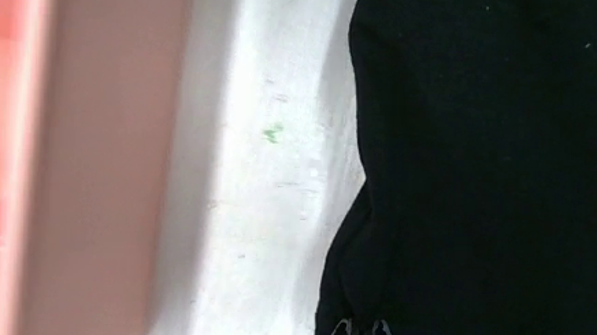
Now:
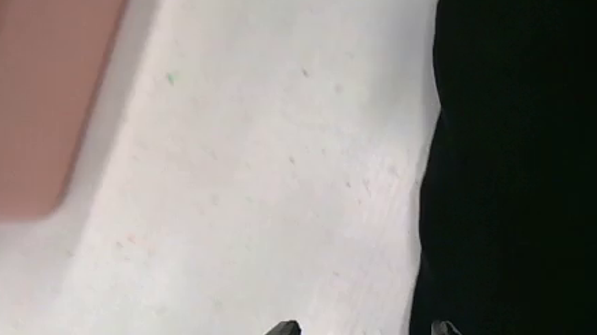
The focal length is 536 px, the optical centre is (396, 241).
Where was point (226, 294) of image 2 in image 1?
out of view
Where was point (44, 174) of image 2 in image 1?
[128, 309]
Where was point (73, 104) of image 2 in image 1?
[149, 201]
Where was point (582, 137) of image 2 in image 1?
out of view
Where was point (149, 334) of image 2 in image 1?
out of view
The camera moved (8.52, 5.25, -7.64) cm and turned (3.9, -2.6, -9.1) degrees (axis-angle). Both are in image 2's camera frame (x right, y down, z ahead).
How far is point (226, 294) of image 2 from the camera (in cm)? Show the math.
Match in image 1: out of view, so can't triangulate
Estimated depth ≈ 26.8 cm
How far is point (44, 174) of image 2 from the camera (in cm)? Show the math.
Match in image 1: (128, 309)
Lens distortion: small
Corrected for the turn = (128, 309) rotated by (-3.9, 2.6, 9.1) degrees = (146, 303)
Disparity in y = 303 − 174 = 129 px
Pixels from centre = 303 − 241 = 62 px
Depth = (focal length × move down − pixels from centre × move ahead) / disparity = (536 × 5.25 − 62 × (-7.64)) / 129 = (2814 − (-473.68)) / 129 = 3287.68 / 129 = 25.5 cm
